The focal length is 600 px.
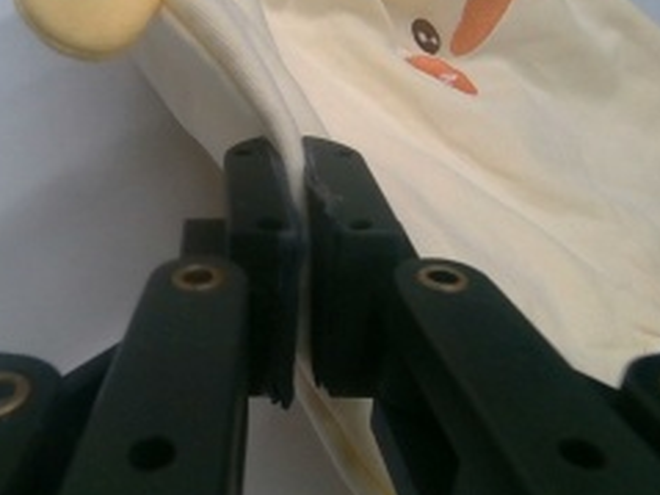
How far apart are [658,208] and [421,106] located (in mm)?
106

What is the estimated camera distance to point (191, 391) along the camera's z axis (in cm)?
6.1

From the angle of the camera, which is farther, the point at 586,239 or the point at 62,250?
the point at 586,239

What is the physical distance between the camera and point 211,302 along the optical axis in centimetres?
7.5

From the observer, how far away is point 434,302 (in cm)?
7.9

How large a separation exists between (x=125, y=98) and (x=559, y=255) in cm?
16.2

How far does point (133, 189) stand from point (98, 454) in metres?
0.14

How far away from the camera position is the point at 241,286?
79 millimetres

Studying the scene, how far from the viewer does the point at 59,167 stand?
0.17 m

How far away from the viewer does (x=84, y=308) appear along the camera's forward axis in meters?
0.15

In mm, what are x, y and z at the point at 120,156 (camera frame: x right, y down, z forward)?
(-66, -29, 182)

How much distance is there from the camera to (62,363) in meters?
0.15

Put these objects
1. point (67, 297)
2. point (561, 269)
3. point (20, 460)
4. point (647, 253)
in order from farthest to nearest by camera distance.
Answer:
point (647, 253) → point (561, 269) → point (67, 297) → point (20, 460)

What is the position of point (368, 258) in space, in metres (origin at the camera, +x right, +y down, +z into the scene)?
(0.005, 0.002, 0.089)

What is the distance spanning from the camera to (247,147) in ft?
0.38

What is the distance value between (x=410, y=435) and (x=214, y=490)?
1.58 inches

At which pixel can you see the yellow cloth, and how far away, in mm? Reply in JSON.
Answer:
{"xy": [548, 147], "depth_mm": 254}

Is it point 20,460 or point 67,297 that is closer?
point 20,460
